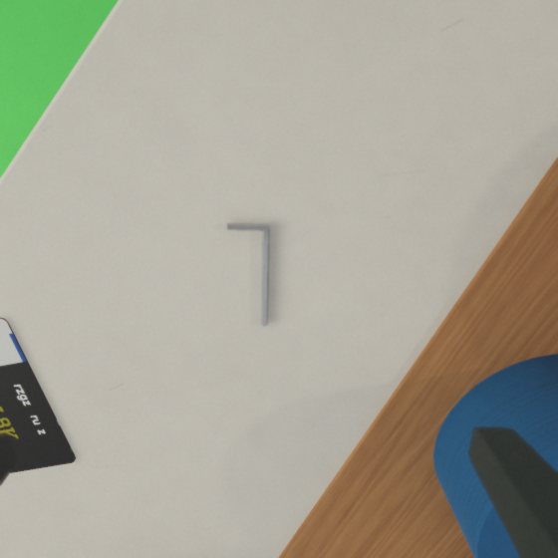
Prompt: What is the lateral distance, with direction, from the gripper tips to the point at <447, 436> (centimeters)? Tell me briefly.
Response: From here, 9.0 cm to the right.

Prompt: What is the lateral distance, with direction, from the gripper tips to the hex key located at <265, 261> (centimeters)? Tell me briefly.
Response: From here, 0.2 cm to the right.

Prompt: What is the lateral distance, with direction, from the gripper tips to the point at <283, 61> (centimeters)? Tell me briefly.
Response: From here, 0.9 cm to the right.

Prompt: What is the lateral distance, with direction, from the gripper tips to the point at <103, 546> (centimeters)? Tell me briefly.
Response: From here, 9.5 cm to the left.

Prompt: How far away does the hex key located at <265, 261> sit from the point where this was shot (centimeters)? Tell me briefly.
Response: It's 16.9 cm away.

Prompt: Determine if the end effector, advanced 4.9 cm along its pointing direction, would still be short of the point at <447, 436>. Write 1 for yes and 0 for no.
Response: 1

